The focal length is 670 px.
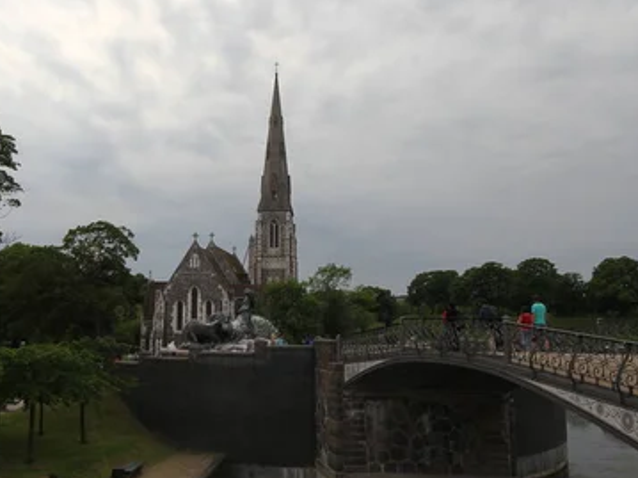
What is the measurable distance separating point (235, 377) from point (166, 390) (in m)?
3.48

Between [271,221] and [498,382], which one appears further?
[271,221]

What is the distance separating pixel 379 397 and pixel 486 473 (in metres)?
4.81

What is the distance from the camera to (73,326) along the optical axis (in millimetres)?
42669

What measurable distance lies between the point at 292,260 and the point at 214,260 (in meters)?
12.3

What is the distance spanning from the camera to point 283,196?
245 ft

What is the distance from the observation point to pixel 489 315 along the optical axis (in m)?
18.2

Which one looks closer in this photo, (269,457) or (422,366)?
(422,366)

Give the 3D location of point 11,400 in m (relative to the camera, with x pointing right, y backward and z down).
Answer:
(-11.16, -23.93, 5.87)

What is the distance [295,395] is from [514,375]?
15.6m

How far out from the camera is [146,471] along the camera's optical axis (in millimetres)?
25592

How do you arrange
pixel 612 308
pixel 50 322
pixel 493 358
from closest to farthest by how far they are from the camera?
pixel 493 358
pixel 50 322
pixel 612 308

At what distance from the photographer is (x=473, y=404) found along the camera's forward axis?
26.1 metres

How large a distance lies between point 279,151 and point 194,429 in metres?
49.8

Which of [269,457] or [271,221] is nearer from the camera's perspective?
[269,457]

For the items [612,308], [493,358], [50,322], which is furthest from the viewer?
[612,308]

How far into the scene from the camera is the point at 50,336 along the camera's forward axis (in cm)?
4257

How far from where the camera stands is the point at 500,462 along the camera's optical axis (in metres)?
26.0

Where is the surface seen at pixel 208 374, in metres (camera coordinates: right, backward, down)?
(-4.99, -30.22, 6.08)

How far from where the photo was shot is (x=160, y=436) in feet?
100

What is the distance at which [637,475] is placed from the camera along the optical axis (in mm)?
31620

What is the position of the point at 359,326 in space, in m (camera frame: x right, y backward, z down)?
(3.54, -59.97, 7.68)

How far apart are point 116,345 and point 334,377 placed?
1379cm
